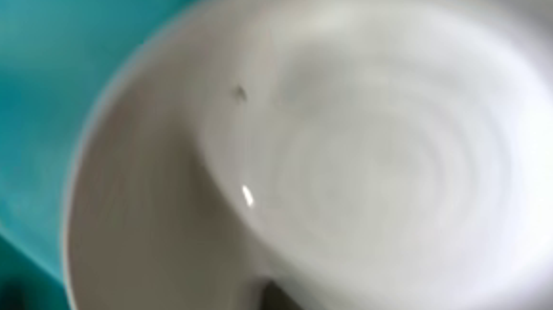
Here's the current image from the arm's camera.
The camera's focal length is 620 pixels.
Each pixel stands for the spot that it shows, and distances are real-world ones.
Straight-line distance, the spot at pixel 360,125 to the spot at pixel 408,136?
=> Measured point to point, the spot at pixel 360,125 and the spot at pixel 408,136 are 1.0 cm apart.
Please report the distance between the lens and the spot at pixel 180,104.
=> The spot at pixel 180,104 is at a depth of 13.6 cm.
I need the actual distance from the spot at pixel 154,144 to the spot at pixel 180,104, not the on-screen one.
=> The spot at pixel 154,144 and the spot at pixel 180,104 sit about 1.1 cm from each other.
